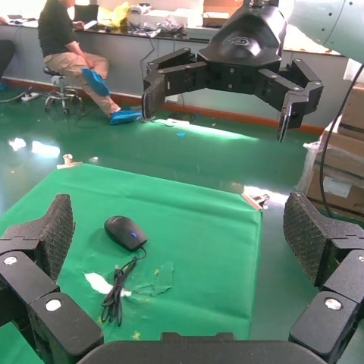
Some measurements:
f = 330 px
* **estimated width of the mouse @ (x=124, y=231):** 6 cm
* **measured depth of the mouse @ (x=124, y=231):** 74 cm
